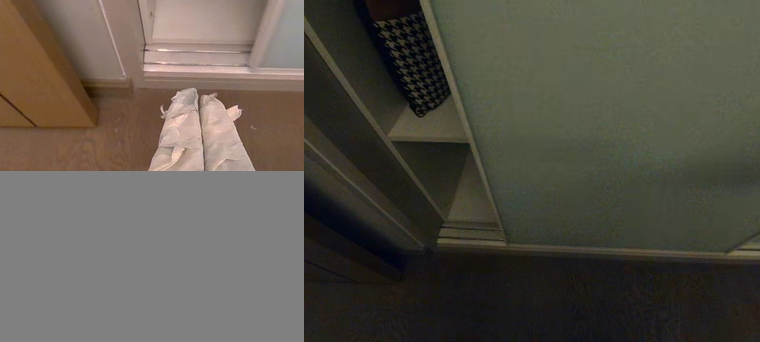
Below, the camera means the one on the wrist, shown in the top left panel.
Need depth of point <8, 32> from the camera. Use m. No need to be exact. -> 0.45 m
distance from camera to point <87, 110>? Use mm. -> 694 mm
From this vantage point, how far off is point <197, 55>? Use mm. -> 777 mm
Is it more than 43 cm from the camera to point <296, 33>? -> yes
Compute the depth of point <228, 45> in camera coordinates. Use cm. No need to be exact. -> 78 cm
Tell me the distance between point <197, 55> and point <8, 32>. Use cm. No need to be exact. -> 46 cm
